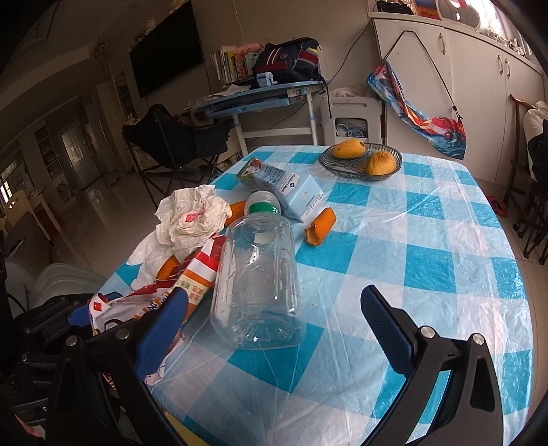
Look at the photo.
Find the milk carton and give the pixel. (288, 189)
